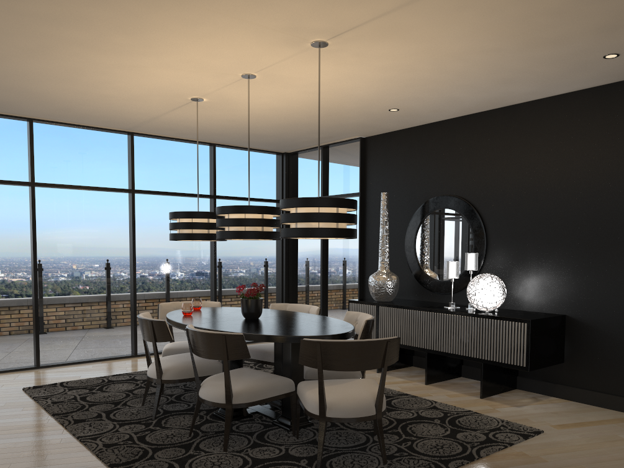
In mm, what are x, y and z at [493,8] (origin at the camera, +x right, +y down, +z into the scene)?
(1051, -1296, 3303)

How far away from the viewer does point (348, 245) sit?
7.14 metres

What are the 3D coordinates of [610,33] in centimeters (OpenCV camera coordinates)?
(192, -128, 366)

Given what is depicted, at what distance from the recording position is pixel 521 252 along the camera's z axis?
5.24 meters

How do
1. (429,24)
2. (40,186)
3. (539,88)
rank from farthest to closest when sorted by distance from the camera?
1. (40,186)
2. (539,88)
3. (429,24)

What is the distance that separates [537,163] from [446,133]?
1.13m

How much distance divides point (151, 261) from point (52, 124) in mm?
1890

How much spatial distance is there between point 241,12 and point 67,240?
3989 millimetres

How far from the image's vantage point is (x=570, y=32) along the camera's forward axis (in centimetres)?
365

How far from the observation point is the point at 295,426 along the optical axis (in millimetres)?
3777

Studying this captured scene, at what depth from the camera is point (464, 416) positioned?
4.24m

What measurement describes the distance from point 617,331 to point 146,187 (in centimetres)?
535

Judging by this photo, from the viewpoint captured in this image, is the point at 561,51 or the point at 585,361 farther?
the point at 585,361

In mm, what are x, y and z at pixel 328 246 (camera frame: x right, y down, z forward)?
(227, 176, 7428)

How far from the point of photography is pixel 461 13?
338 cm

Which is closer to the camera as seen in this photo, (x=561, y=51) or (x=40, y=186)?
(x=561, y=51)

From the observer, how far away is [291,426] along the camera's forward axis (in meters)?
3.89

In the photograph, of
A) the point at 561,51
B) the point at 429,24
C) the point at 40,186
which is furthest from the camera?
the point at 40,186

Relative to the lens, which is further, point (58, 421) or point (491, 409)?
point (491, 409)

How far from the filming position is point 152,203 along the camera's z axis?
6.90 m

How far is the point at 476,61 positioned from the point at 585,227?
1.78 meters

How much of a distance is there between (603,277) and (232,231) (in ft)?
10.3

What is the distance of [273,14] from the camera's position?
11.2ft
